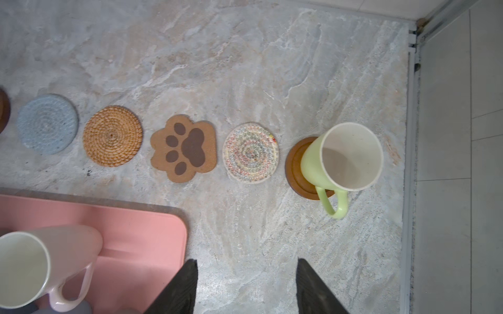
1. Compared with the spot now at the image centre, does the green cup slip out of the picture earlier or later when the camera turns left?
earlier
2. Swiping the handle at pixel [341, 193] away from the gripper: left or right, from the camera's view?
right
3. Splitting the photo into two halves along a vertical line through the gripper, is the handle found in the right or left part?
right
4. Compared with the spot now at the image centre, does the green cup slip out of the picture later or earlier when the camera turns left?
earlier
